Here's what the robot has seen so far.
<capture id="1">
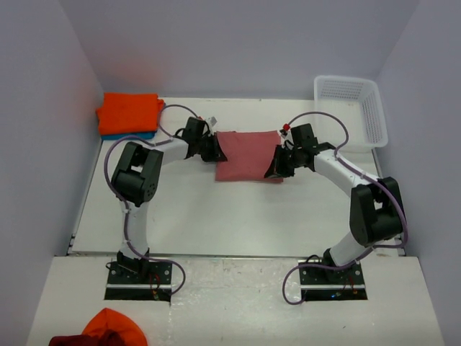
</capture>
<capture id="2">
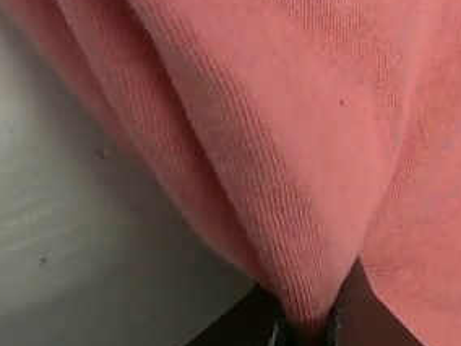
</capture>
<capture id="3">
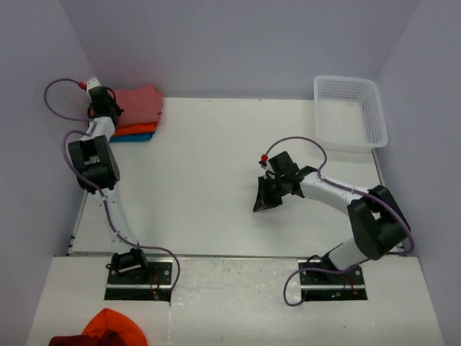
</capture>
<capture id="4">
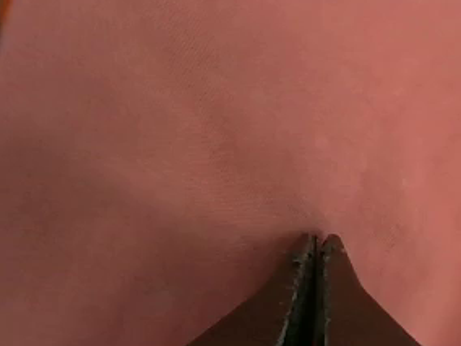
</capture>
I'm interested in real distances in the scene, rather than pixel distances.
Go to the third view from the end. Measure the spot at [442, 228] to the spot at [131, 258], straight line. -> 9.1 cm
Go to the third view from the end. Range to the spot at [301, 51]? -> 11.5 cm
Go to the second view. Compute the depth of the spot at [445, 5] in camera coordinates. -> 15.0 cm
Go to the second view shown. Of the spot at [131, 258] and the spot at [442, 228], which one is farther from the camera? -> the spot at [442, 228]
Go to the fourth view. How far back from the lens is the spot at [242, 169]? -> 16.1 cm
